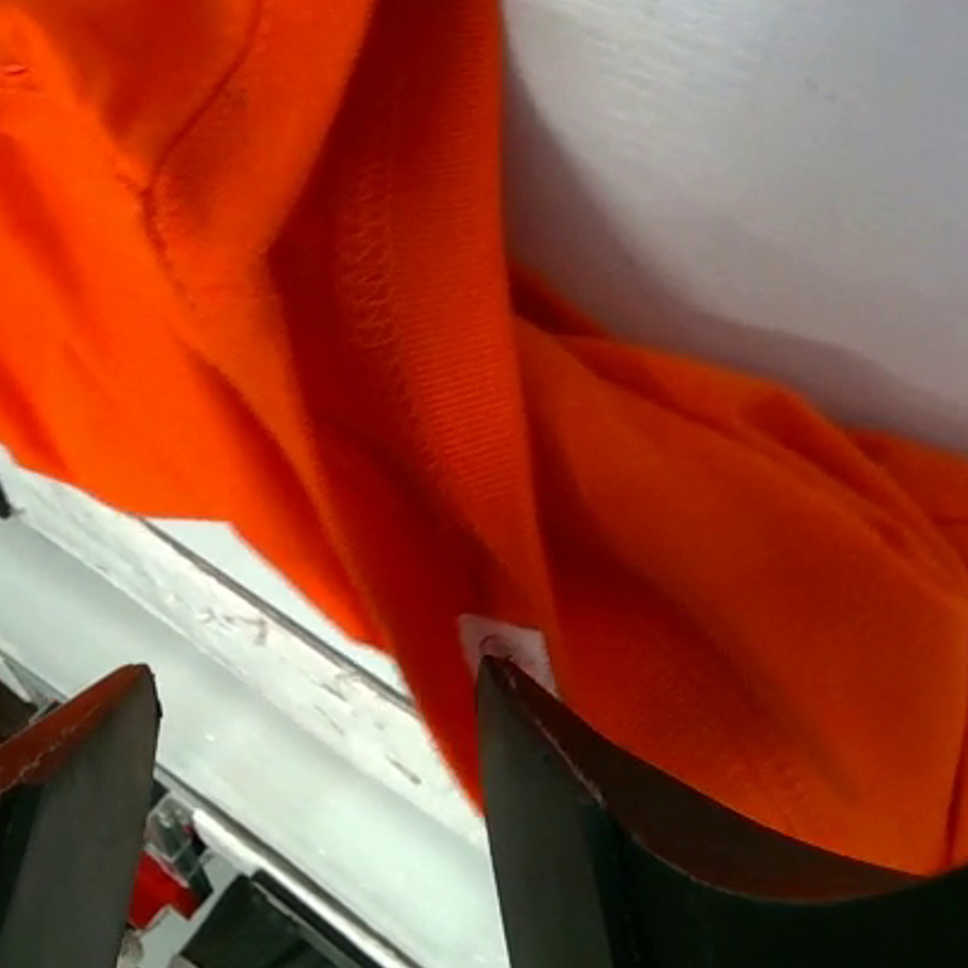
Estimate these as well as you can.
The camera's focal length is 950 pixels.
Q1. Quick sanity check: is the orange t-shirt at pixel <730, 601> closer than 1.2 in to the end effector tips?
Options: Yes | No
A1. No

